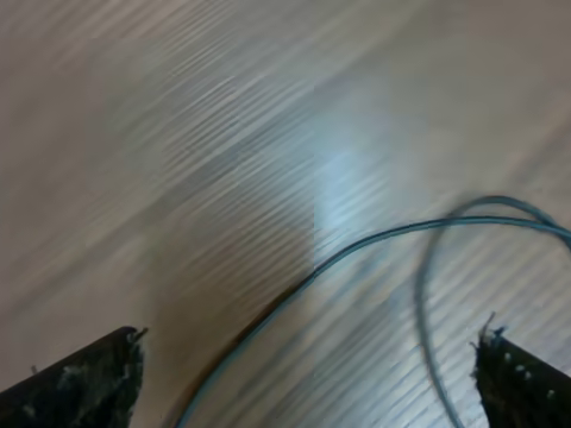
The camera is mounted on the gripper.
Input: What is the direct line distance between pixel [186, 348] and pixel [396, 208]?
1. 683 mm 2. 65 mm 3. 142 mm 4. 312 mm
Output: 3. 142 mm
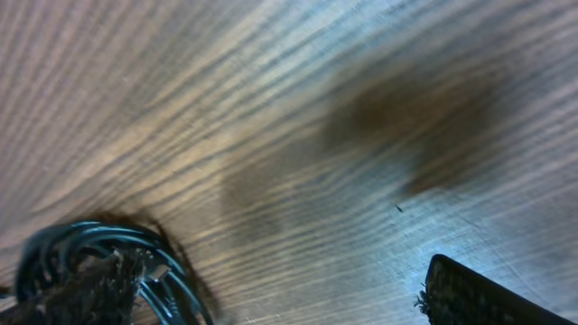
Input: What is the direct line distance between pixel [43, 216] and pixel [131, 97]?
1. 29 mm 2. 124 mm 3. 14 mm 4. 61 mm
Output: 2. 124 mm
